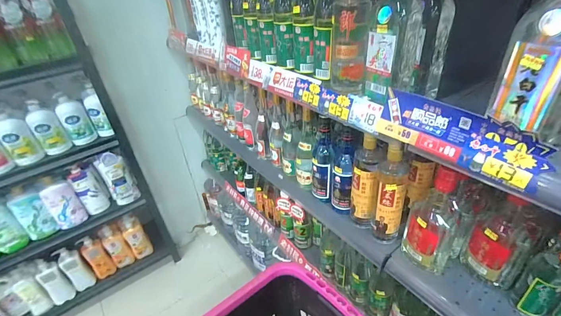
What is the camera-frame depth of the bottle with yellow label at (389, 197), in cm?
64.9
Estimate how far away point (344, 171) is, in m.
0.726
